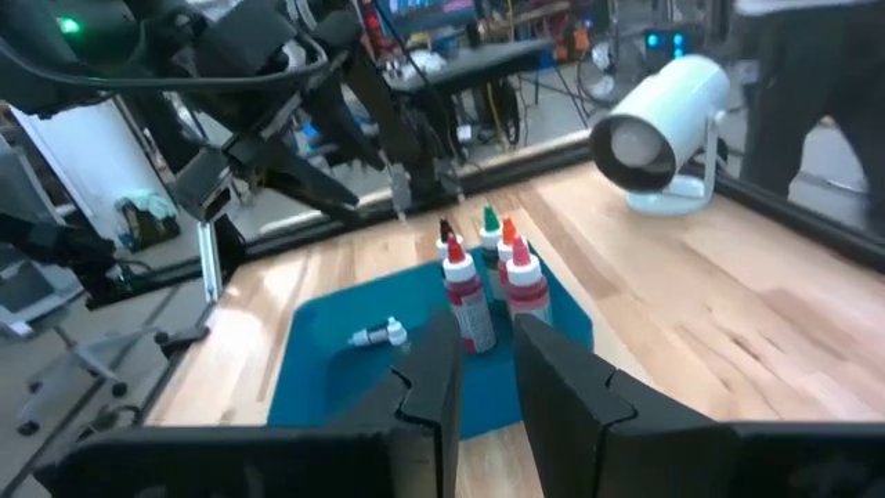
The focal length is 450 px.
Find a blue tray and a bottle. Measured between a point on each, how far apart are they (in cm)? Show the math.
Blue tray: pixel (329, 372), depth ≈ 47.0 cm
Bottle: pixel (465, 289), depth ≈ 39.7 cm
Offset across the image ≈ 16.7 cm
Depth offset = 47.0 − 39.7 = 7.3 cm
Total distance = √(offset across the image² + depth offset²) = √(16.7² + 7.3²) = 18.2 cm
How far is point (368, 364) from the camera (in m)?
0.467
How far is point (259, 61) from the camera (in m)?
0.265
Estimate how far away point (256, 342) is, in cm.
56.4
